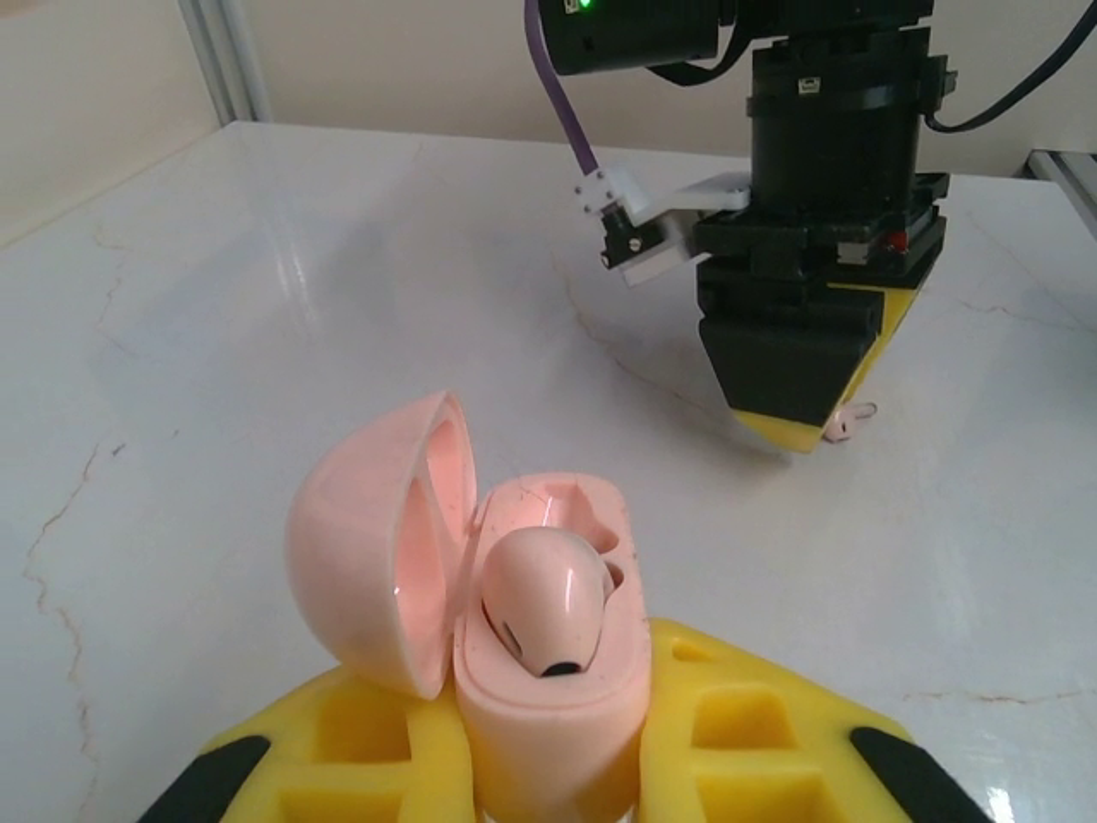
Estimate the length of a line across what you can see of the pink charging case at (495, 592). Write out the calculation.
True size ≈ 4.4 cm
Edges: (345, 439), (638, 739)
Size in pixels = √((638 - 345)² + (739 - 439)²) = 419 px
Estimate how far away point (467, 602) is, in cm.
7.3
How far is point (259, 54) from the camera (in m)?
0.661
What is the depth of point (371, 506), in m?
0.065
